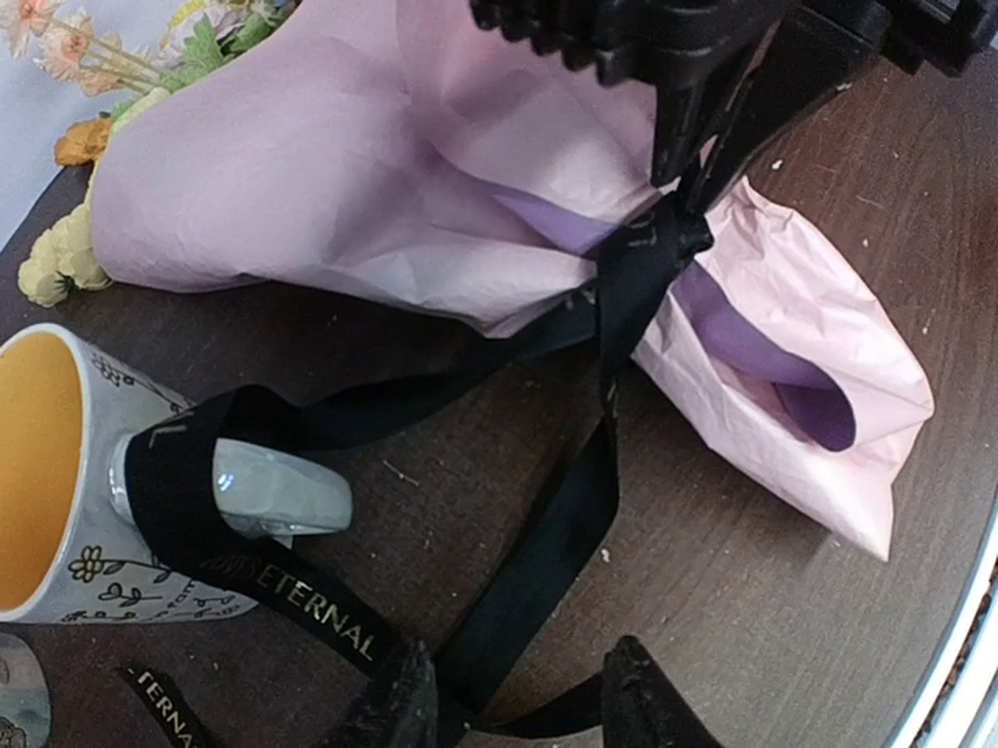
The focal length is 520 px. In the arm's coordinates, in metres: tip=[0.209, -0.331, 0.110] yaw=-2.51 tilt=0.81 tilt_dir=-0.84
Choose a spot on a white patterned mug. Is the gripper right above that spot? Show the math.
White patterned mug: at (63, 483)
Going straight down, the gripper lands at: (543, 628)
Error right in the image ~ -0.173 m
Error up in the image ~ 0.034 m
Image right, in the arm's axes = (cos(yaw), sin(yaw)) = (cos(-2.51), sin(-2.51)) = (-0.807, -0.590)
Image up, in the arm's axes = (-sin(yaw), cos(yaw)) = (0.590, -0.807)
Move = error right * image right + error up * image up = -0.173 * (-0.807, -0.590) + 0.034 * (0.590, -0.807) = (0.160, 0.075) m
Goal = tip + move = (0.209, -0.331) + (0.160, 0.075) = (0.369, -0.256) m
Length of the move = sqrt(0.160**2 + 0.075**2) = 0.177 m
Lined up (within 0.02 m)? 0.177 >= 0.02, so no
